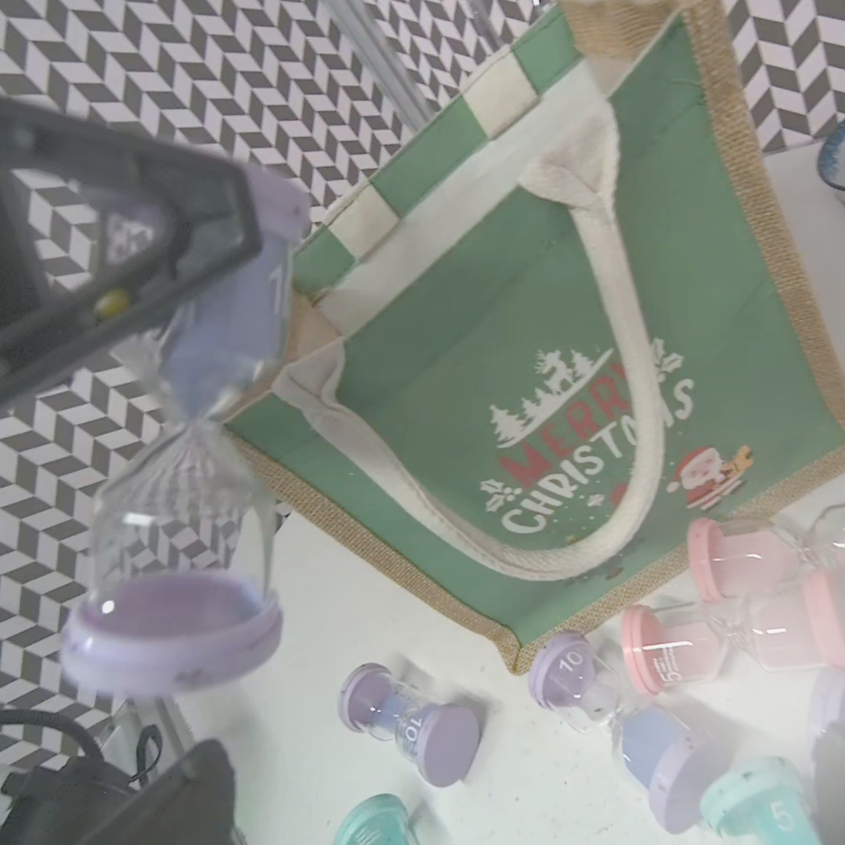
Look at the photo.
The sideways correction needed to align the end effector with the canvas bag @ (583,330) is 0.04 m to the right.
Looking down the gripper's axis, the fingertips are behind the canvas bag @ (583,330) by 0.17 m.
